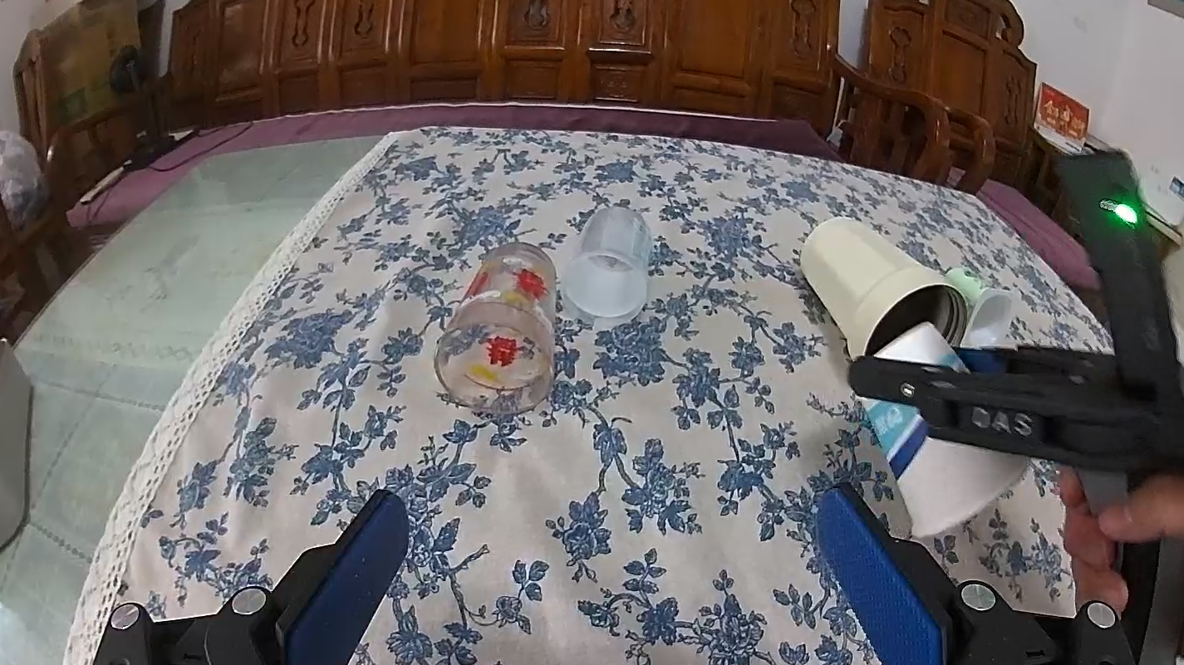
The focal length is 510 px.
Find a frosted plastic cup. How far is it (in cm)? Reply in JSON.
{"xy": [607, 268], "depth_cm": 34.5}
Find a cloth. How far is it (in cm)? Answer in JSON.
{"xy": [612, 654], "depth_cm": 19.2}
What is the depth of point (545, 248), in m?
0.432
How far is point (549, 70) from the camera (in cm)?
117.6
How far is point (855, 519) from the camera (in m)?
0.096
